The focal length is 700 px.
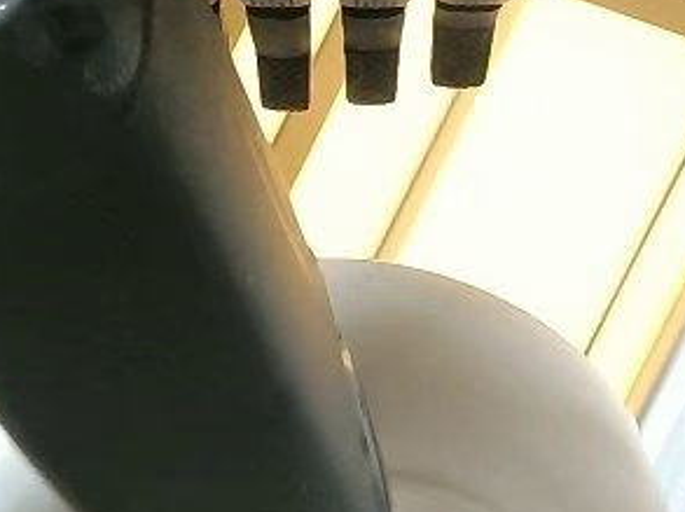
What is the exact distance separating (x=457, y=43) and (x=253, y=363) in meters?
0.11

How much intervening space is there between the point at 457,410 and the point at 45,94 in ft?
0.45

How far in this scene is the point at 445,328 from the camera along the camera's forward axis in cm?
16.9

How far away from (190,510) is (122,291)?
0.098 ft

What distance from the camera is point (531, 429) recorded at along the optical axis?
171 millimetres

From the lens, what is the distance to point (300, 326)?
7.0 centimetres

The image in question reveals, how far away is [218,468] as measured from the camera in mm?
72

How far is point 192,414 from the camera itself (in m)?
0.07

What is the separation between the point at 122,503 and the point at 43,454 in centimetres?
1.1

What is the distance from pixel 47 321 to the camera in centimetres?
5.7

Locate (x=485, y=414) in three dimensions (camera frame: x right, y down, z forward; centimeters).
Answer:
(3.3, 3.7, 16.7)

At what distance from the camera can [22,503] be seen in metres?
0.15

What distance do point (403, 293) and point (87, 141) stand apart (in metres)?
0.12

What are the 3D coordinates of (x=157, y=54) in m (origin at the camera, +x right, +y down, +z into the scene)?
(-0.014, -0.015, 0.051)

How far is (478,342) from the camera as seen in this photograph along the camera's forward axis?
0.17 meters

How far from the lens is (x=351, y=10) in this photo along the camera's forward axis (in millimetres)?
154

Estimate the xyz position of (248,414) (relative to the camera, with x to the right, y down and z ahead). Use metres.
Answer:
(-0.009, 0.015, 0.068)
